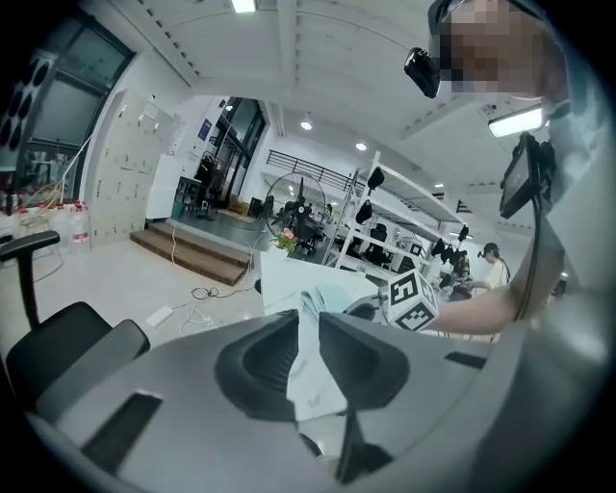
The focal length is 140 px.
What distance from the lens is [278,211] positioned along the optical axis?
4.997 feet

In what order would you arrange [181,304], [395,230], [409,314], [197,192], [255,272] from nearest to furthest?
1. [409,314]
2. [181,304]
3. [255,272]
4. [197,192]
5. [395,230]

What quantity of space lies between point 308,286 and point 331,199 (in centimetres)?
747.0

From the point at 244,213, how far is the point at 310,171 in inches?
156.66

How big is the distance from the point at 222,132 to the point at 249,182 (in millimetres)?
2814

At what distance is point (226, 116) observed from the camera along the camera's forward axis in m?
3.131

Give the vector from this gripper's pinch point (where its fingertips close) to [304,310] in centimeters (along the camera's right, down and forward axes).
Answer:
(-1.6, 13.5, 27.4)

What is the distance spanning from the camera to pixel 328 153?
6977 mm

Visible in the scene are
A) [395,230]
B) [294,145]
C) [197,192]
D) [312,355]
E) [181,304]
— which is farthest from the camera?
[294,145]

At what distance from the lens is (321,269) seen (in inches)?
32.41

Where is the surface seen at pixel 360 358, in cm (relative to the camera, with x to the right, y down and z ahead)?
(3.3, 7.2, 7.3)

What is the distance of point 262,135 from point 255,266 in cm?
661.7

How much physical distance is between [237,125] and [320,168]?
450.9 cm

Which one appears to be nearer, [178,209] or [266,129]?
[178,209]

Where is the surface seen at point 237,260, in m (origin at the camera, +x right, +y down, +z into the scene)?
(-0.931, 0.231, 1.807)

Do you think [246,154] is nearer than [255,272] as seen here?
No

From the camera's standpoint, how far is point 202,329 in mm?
840

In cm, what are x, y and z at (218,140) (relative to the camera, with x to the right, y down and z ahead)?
(-266.2, -306.6, 337.8)

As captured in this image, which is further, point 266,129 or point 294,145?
point 294,145

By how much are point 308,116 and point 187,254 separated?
21.863 feet

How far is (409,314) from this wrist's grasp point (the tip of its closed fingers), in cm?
17.2

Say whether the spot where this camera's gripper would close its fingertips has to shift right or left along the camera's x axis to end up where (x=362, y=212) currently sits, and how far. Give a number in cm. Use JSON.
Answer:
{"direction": "right", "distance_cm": 57.7}

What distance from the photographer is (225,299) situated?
127.2 cm

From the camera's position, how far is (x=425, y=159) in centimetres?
195.6

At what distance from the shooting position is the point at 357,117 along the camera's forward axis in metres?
1.792

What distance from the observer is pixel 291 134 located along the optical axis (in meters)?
6.709

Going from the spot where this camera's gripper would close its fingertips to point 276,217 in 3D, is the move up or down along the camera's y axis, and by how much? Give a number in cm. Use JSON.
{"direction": "up", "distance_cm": 32.6}
